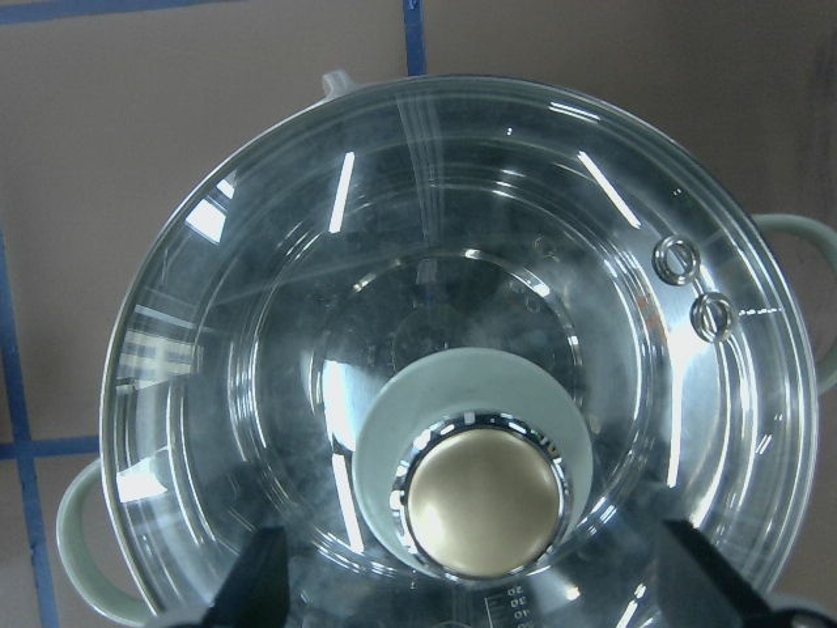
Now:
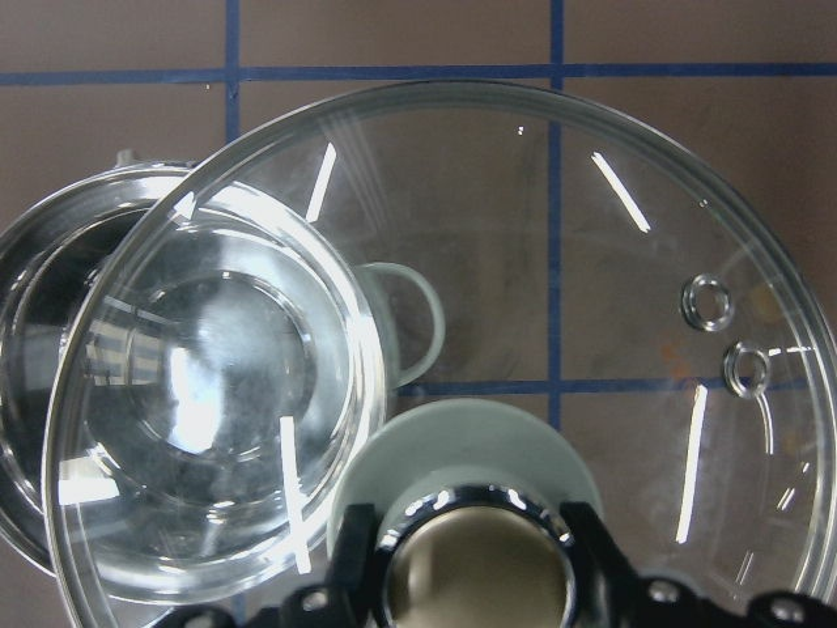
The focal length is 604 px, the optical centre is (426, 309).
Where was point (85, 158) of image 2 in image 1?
[215, 107]
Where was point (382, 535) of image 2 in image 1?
moved
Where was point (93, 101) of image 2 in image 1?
[219, 25]
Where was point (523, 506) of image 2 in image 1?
moved
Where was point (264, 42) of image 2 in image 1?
out of view
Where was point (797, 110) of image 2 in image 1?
out of view
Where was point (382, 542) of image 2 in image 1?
moved
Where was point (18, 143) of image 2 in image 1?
[121, 91]
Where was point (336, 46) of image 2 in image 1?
out of view
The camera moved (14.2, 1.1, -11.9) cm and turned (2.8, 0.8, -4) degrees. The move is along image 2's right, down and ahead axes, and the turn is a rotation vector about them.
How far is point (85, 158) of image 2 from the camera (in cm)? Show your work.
In image 1: (215, 107)
Lens distortion: small
Corrected for the turn = (215, 107) rotated by (-2.8, -0.8, 4) degrees = (222, 124)
Disparity in x = 222 - 85 = 137 px
Pixels from centre = 222 - 426 = -204 px
Depth = (focal length · move right - pixels from centre · move ahead) / disparity = (604 · 14.2 - (-204) · (-11.9)) / 137 = (8576.8 - 2427.6) / 137 = 6149.2 / 137 = 44.9 cm
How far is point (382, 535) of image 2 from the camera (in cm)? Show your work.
In image 1: it moved, so can't triangulate
Estimated depth ≈ 13.8 cm
